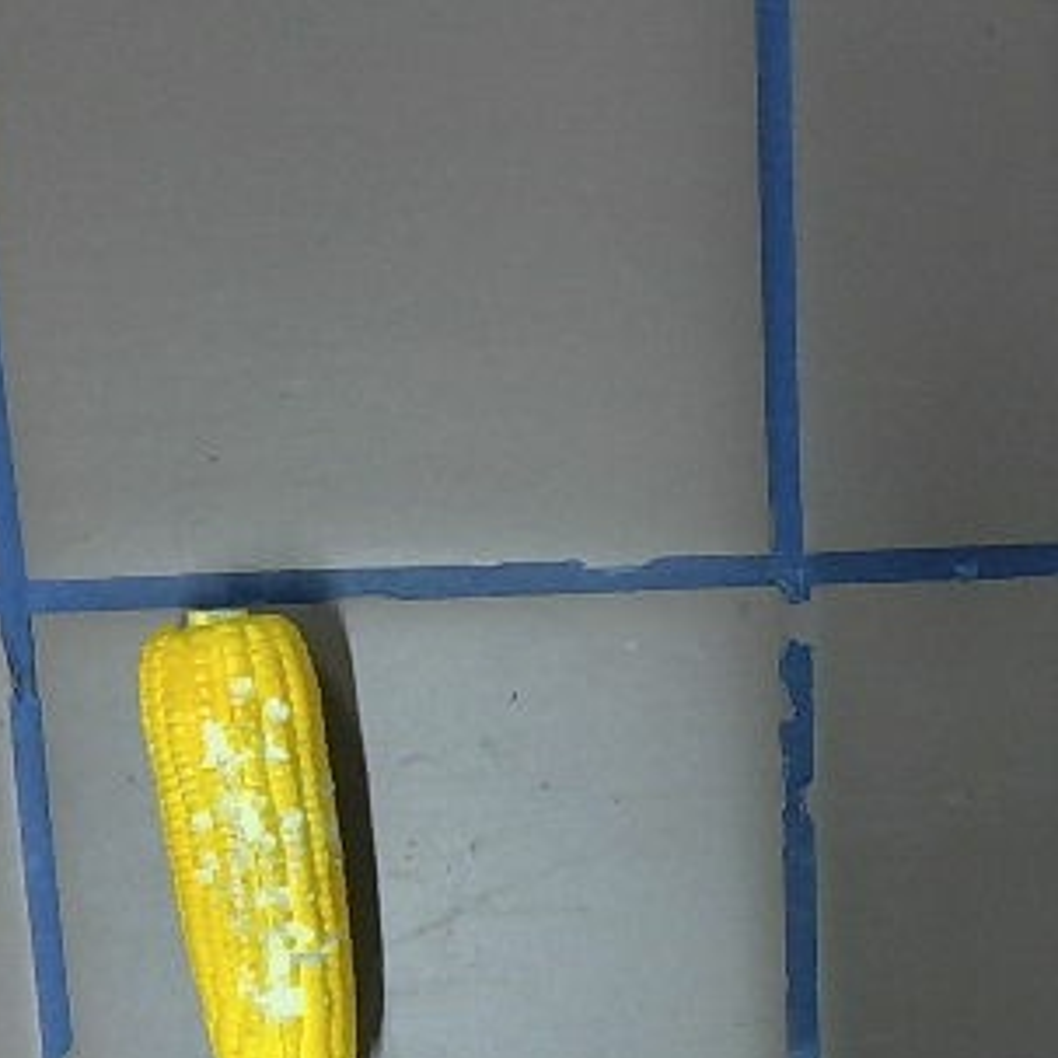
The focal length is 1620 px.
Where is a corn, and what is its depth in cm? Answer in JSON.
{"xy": [228, 682], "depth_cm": 45.1}
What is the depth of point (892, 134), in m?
0.465
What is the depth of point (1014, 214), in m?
0.468
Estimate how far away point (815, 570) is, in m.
0.487
